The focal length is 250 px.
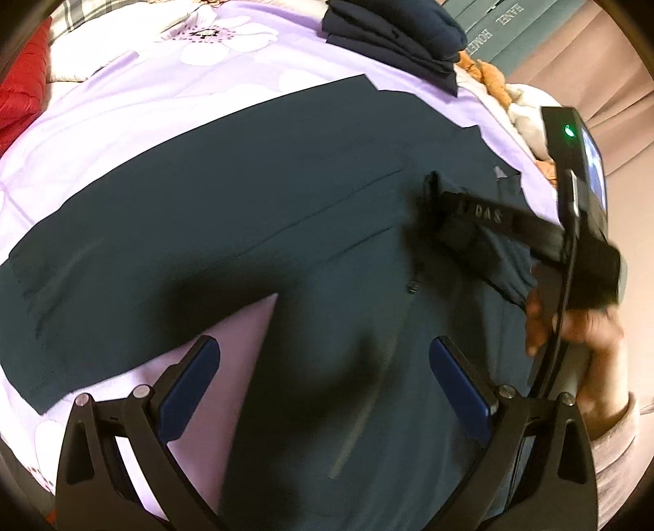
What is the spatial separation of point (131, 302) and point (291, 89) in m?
0.276

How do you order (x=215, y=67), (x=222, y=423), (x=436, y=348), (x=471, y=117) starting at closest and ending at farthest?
(x=436, y=348)
(x=222, y=423)
(x=215, y=67)
(x=471, y=117)

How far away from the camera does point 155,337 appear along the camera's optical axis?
121mm

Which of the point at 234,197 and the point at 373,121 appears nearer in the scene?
the point at 234,197

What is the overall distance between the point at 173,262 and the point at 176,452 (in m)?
0.123

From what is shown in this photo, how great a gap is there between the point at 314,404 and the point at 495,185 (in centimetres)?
44.2

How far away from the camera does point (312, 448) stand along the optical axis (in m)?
0.133

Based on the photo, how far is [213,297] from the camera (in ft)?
0.464

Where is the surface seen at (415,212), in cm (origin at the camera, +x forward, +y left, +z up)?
(23.5, -8.7, 5.4)

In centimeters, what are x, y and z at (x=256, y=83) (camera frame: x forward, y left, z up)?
(22.8, 8.3, 21.4)

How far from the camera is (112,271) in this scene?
11.3cm

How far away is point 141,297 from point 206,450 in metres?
0.104

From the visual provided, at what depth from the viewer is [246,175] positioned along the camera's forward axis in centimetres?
16.7

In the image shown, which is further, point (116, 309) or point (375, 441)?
point (375, 441)

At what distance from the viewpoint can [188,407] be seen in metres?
0.073

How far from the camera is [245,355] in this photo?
0.476ft

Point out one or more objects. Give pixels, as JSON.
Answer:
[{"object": "bed", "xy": [123, 134]}]

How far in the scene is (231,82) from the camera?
215 mm
